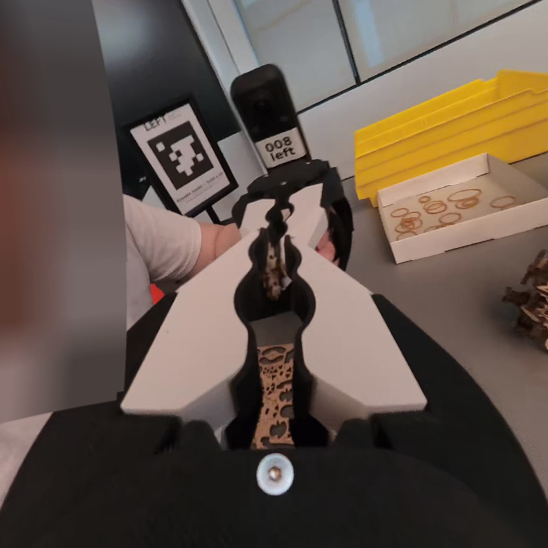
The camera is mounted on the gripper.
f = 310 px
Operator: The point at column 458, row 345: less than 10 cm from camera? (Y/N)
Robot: N
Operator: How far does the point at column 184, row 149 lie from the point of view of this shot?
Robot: 91.2 cm
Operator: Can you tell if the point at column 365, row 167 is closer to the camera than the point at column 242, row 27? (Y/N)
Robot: Y
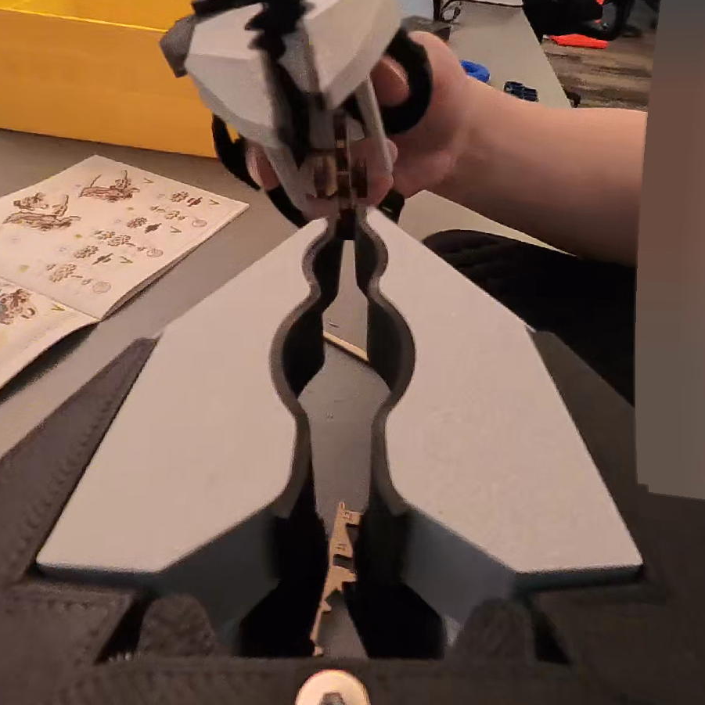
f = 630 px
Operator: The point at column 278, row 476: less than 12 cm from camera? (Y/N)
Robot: Y
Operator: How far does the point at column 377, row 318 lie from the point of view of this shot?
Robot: 10.5 cm
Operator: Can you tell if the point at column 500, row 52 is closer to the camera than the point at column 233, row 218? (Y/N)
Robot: N
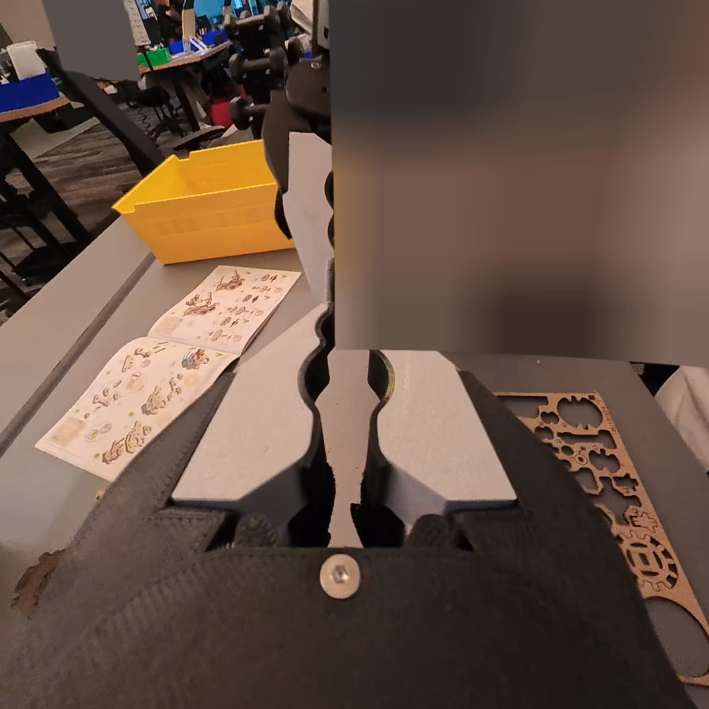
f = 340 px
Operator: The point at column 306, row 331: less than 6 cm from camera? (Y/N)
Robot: N
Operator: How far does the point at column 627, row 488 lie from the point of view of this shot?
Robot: 23.2 cm
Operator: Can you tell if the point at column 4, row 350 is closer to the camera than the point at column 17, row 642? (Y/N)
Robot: N
